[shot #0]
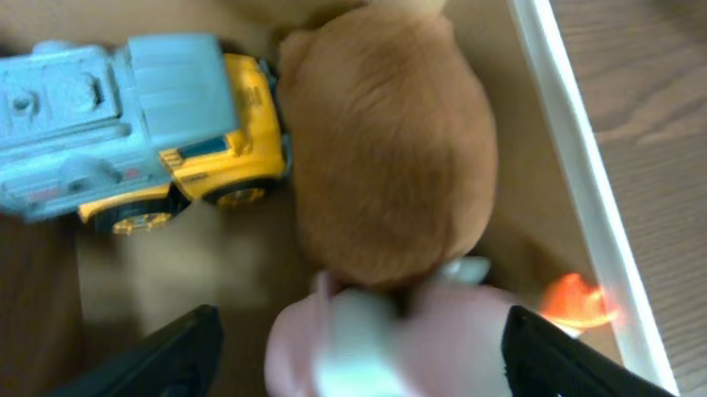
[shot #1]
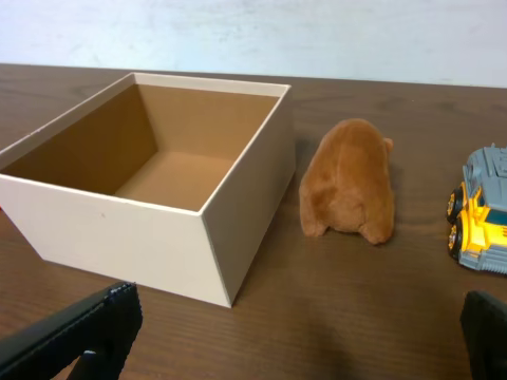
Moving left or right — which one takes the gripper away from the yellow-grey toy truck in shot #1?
Left
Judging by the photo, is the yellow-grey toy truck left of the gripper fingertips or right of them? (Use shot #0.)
Left
